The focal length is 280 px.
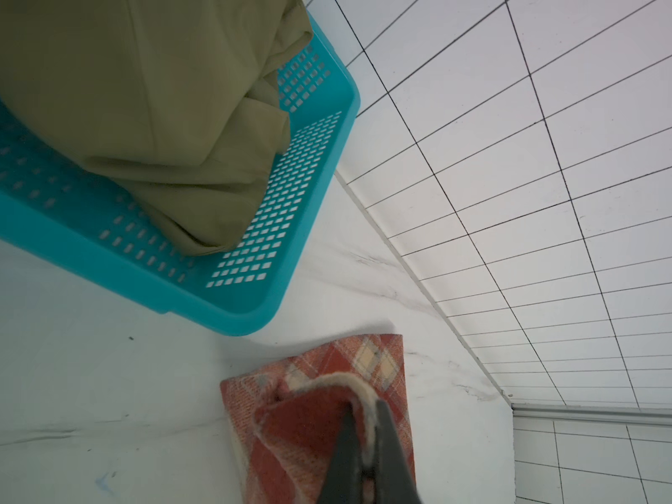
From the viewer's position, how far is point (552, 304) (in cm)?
52.1

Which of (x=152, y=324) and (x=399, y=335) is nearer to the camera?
(x=152, y=324)

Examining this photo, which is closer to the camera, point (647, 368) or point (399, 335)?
point (399, 335)

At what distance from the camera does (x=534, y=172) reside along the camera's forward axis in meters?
0.381

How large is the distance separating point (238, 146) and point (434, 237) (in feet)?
1.214

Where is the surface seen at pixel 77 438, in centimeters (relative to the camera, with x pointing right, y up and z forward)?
(-17.7, -12.0, 21.1)

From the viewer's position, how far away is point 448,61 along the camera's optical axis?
337mm

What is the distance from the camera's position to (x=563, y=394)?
70.0cm

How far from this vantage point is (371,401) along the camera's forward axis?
8.3 cm

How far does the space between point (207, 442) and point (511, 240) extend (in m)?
0.495

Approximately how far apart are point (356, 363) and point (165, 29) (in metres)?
0.381

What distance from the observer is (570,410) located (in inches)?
28.72

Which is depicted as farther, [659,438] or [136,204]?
[659,438]

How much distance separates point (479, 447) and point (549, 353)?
26.1cm

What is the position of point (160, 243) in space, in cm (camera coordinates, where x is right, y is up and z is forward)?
(-15.7, 0.7, 27.1)

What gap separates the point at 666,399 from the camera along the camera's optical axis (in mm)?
578

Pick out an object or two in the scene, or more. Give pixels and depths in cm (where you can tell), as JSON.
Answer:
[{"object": "plaid skirt", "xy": [317, 436]}, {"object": "olive skirt", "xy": [121, 109], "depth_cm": 21.0}, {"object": "basket", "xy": [295, 244], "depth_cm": 24.6}]

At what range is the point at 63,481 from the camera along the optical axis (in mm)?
202
